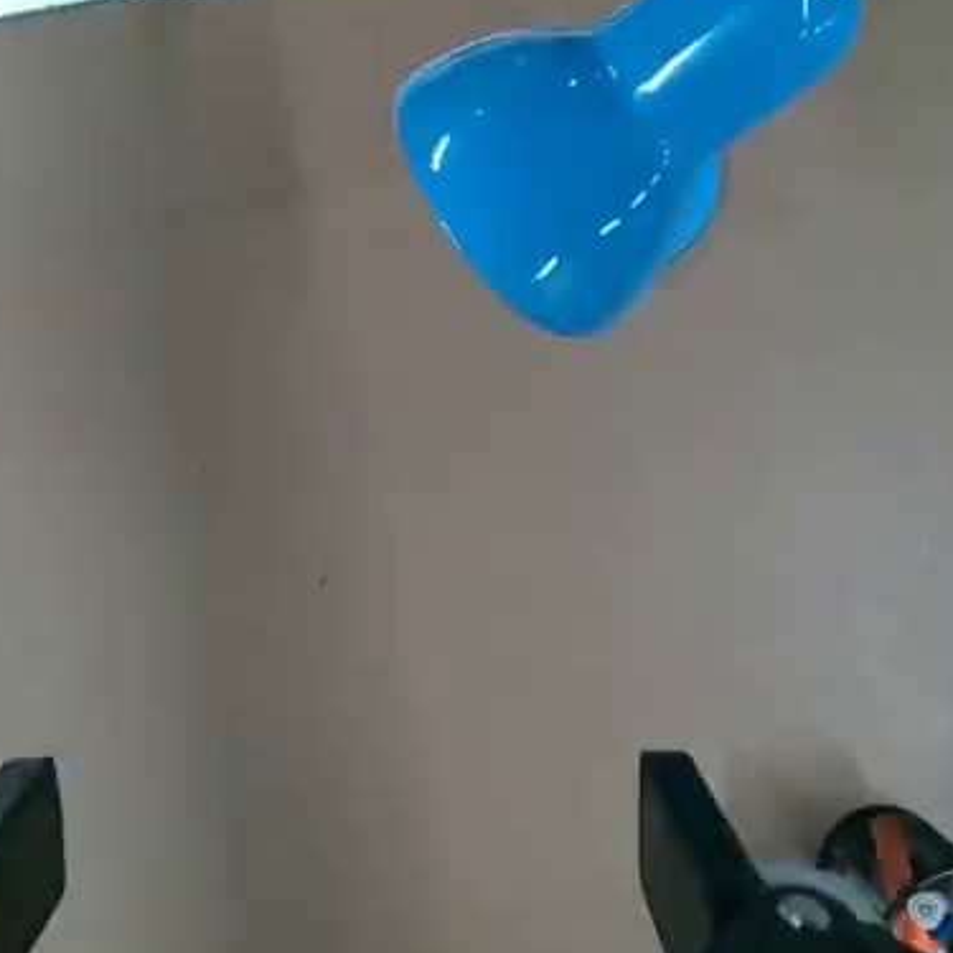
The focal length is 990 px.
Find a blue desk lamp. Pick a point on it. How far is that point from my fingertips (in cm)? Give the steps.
Where the fingertips would meet: pixel (358, 761), depth ≈ 15.6 cm
Blue desk lamp: pixel (626, 108), depth ≈ 29.2 cm
Forward = object depth - fingertip depth = 29.2 - 15.6 = 13.6 cm
Right of the fingertips ≈ 7.2 cm
Down from the fingertips ≈ -14.6 cm
Total distance = sqrt(forward^2 + right^2 + down^2) = sqrt(13.6^2 + 7.2^2 + (-14.6)^2) = 21.2 cm
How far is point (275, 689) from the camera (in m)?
0.606
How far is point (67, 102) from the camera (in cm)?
62.4
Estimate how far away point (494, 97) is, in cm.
30.0
